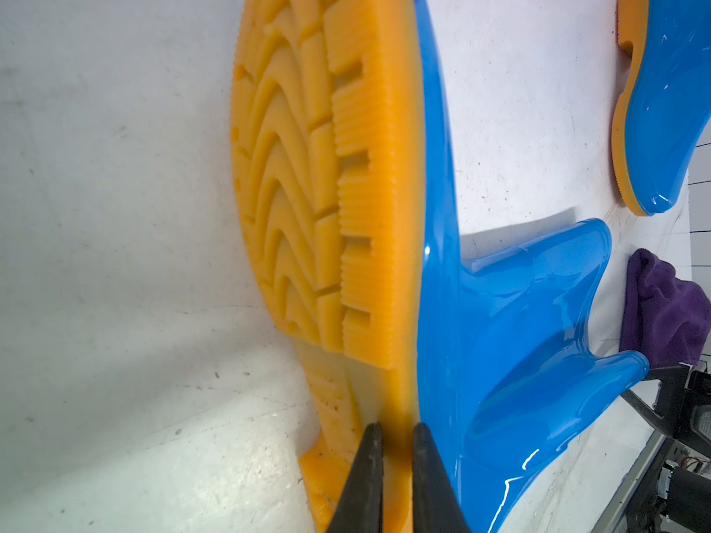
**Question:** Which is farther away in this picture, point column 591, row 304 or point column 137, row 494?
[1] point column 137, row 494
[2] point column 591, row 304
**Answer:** 2

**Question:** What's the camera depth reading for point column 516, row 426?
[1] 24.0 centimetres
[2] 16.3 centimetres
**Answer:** 2

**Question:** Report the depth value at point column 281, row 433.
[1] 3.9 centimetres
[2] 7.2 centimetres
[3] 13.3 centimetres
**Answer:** 3

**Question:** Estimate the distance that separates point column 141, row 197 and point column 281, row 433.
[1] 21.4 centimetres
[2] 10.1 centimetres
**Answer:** 2

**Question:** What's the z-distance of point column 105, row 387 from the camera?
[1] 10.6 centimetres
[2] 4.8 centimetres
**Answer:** 1

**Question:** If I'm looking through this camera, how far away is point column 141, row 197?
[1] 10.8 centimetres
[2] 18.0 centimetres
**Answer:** 1

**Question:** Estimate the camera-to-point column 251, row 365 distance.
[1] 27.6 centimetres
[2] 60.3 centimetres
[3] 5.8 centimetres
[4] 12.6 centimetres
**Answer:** 4

